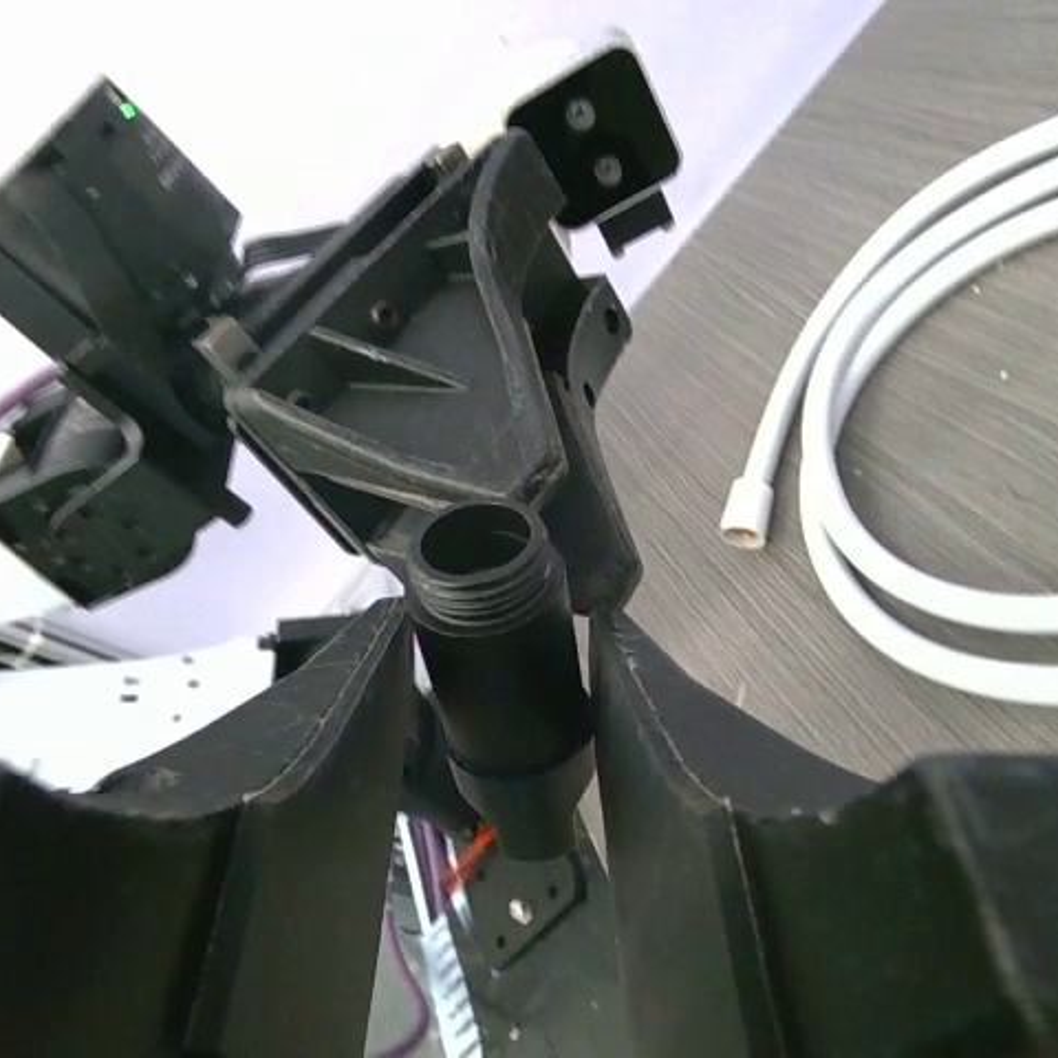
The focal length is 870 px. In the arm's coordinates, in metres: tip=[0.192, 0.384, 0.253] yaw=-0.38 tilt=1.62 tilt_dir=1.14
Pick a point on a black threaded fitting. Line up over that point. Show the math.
Black threaded fitting: pixel (501, 638)
Going straight down, the gripper lands at: (1049, 952)
Gap right in the image ≈ 0.019 m (measured parallel to the ground, though from here the point appears left of the landing spot)
Gap up in the image ≈ -0.020 m (measured parallel to the ground, though from here the point appears above the landing spot)
Image right, in the arm's axes = (cos(yaw), sin(yaw)) = (cos(-0.38), sin(-0.38)) = (0.929, -0.371)
Image up, in the arm's axes = (-sin(yaw), cos(yaw)) = (0.371, 0.929)
Move = gap right * image right + gap up * image up = 0.019 * (0.929, -0.371) + (-0.020) * (0.371, 0.929) = (0.010, -0.026) m
Target = tip + move = (0.192, 0.384) + (0.010, -0.026) = (0.202, 0.358) m
Length of the move = sqrt(0.010^2 + (-0.026)^2) = 0.028 m
Lined up to begin with (within 0.02 m)? 0.028 >= 0.02, so no
